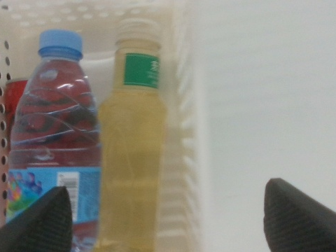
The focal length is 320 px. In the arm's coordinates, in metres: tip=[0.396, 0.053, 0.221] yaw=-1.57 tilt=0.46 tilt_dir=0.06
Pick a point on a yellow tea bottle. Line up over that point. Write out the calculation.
Yellow tea bottle: pixel (134, 161)
Spot straight below the gripper: (173, 176)
Error right in the image ≈ -0.028 m
Error up in the image ≈ 0.017 m
Image right, in the arm's axes = (cos(yaw), sin(yaw)) = (cos(-1.57), sin(-1.57)) = (0.001, -1.000)
Image up, in the arm's axes = (-sin(yaw), cos(yaw)) = (1.000, 0.001)
Move = error right × image right + error up × image up = -0.028 × (0.001, -1.000) + 0.017 × (1.000, 0.001) = (0.017, 0.028) m
New position = tip + move = (0.396, 0.053) + (0.017, 0.028) = (0.413, 0.081) m
Distance to move = √(0.017² + 0.028²) = 0.033 m
Lined up before moving (within 0.02 m)? 0.033 ≥ 0.02, so no
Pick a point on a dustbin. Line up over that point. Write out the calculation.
Dustbin: pixel (185, 105)
Spot straight below the gripper: (173, 176)
Error right in the image ≈ 0.015 m
Error up in the image ≈ 0.069 m
Image right, in the arm's axes = (cos(yaw), sin(yaw)) = (cos(-1.57), sin(-1.57)) = (0.001, -1.000)
Image up, in the arm's axes = (-sin(yaw), cos(yaw)) = (1.000, 0.001)
Move = error right × image right + error up × image up = 0.015 × (0.001, -1.000) + 0.069 × (1.000, 0.001) = (0.069, -0.015) m
New position = tip + move = (0.396, 0.053) + (0.069, -0.015) = (0.465, 0.038) m
Distance to move = √(0.069² + (-0.015)²) = 0.071 m
Lined up before moving (within 0.02 m)? 0.071 ≥ 0.02, so no
